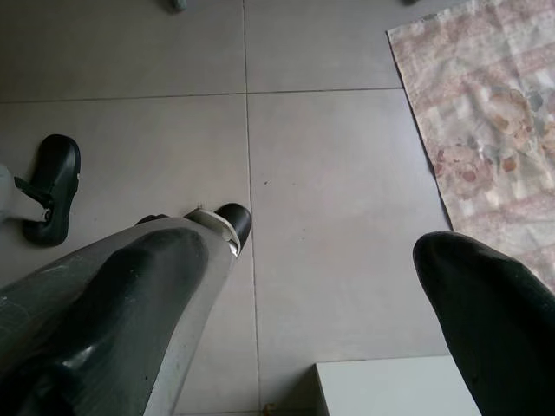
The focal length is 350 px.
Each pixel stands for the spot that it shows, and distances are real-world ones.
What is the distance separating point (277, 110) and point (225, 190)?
0.582 feet

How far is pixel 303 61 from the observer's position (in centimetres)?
64.9

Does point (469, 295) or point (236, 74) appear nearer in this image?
point (469, 295)

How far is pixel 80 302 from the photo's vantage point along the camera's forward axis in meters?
0.060

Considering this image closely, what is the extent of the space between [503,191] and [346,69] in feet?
1.228

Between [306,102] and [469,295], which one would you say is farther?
[306,102]

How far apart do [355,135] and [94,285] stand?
63.2cm

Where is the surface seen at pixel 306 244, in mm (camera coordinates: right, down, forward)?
(53, 73, 651)

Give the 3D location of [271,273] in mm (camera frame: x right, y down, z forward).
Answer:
(-11, 126, 650)

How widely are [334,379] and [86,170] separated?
0.581 meters

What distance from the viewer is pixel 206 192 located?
648 mm

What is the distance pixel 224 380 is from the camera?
0.655 metres

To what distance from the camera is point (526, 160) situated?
2.151 feet

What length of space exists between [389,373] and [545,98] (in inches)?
23.04

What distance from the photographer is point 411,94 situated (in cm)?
65.9

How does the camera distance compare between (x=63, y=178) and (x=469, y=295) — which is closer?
(x=469, y=295)

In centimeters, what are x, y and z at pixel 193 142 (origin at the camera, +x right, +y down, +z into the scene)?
(-15.5, -11.6, 64.7)

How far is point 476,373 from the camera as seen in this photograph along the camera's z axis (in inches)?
3.16

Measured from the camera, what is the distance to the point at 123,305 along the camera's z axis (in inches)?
2.42

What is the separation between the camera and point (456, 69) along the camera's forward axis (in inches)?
25.92

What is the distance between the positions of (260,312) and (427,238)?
588 millimetres
